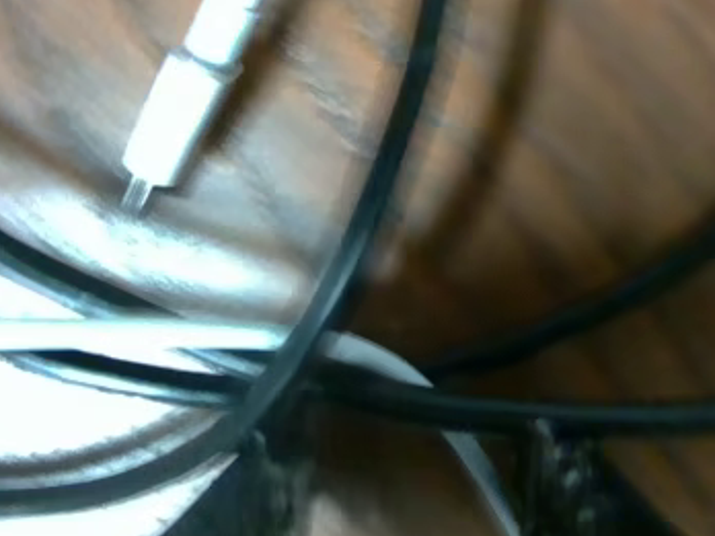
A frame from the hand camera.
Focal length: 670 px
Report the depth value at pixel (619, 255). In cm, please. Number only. 8.9
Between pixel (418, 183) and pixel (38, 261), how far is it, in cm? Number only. 5.6
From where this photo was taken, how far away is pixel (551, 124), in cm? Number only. 8.6
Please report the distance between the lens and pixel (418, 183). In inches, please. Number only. 3.5
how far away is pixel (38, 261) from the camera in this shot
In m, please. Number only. 0.098
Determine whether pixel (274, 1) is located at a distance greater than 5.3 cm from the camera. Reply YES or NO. YES
